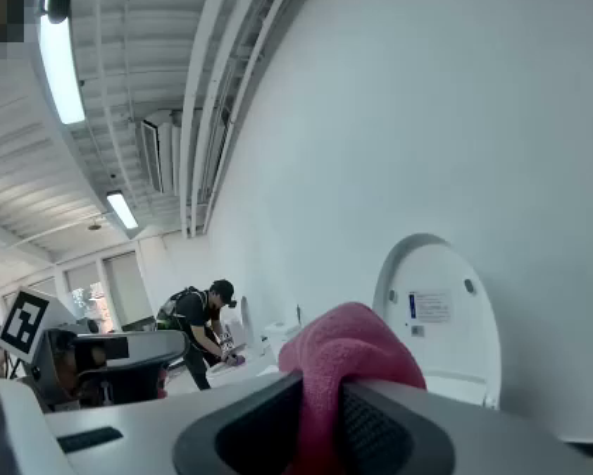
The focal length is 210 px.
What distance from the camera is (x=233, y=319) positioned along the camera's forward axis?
8.462 ft

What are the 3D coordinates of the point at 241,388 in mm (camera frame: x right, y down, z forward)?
(-24, 61, 73)

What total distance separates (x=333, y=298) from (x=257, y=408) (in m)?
1.244

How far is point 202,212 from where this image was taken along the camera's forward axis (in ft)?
12.396

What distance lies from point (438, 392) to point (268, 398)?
2.267 feet

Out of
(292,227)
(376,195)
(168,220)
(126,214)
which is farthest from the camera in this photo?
(168,220)

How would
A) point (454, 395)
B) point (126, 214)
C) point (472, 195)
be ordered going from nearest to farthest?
point (454, 395) → point (472, 195) → point (126, 214)

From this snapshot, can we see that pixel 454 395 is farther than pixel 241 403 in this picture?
Yes

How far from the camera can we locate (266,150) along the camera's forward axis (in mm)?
1637

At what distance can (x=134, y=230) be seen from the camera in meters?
3.613

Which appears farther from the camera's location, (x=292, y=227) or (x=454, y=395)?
(x=292, y=227)

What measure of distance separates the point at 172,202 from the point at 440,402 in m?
4.014

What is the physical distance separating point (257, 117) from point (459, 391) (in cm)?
207.3

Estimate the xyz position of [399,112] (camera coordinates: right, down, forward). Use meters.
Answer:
(0.374, -0.489, 0.716)

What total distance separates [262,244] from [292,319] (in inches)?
28.46

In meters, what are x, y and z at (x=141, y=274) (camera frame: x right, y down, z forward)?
(-3.152, 0.641, 3.832)

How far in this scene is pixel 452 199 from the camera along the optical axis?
0.606m

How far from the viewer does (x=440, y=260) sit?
0.543 m

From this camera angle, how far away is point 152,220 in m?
3.711

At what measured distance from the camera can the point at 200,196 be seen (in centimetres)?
325.8

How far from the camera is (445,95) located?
55.6 centimetres

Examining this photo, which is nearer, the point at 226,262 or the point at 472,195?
the point at 472,195

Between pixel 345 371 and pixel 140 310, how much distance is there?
4917mm
